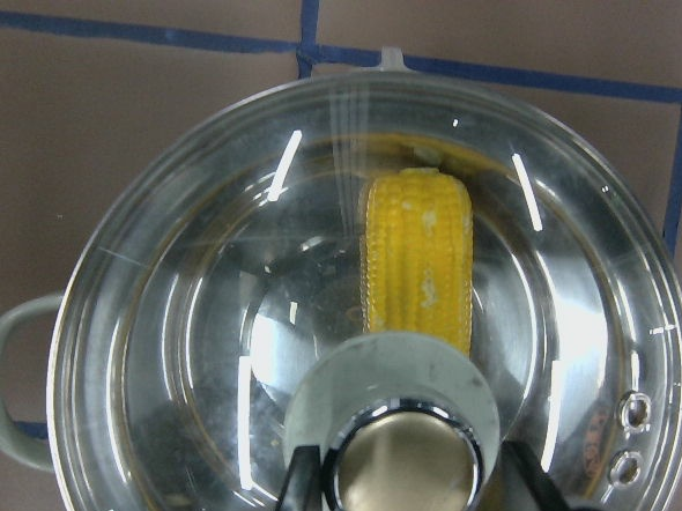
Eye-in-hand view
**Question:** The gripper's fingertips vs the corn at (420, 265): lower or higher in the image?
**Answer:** lower

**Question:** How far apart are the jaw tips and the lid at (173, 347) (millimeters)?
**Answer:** 126 millimeters

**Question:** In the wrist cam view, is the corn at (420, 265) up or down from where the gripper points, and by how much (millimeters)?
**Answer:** 54 millimeters up

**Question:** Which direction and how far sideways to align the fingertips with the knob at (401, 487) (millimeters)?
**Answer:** 4 millimeters to the left

